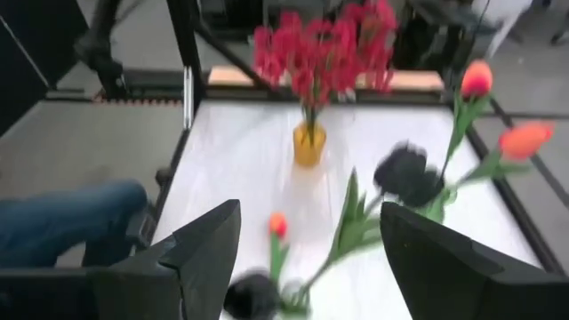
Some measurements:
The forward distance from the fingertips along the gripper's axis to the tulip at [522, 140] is 7 in.
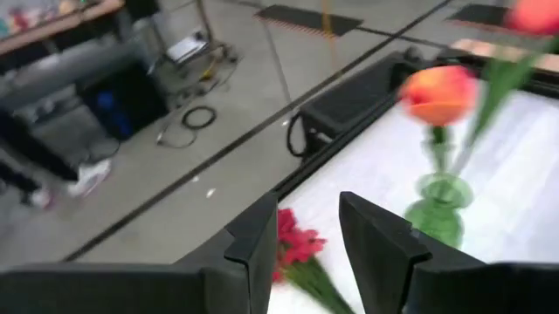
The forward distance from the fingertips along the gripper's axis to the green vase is 7 in.
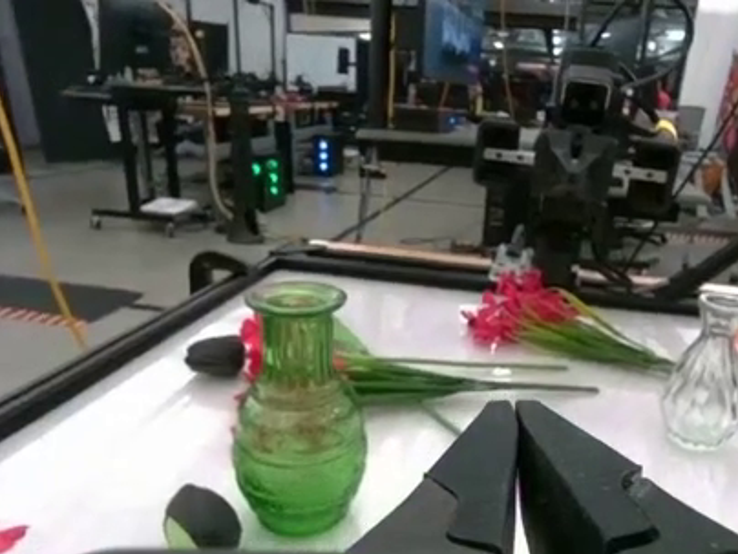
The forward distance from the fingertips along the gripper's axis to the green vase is 7 in.
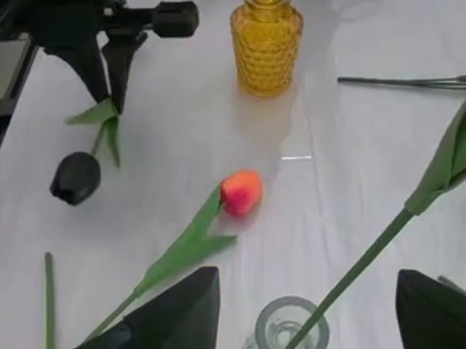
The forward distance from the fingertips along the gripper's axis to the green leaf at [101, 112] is 12 in.
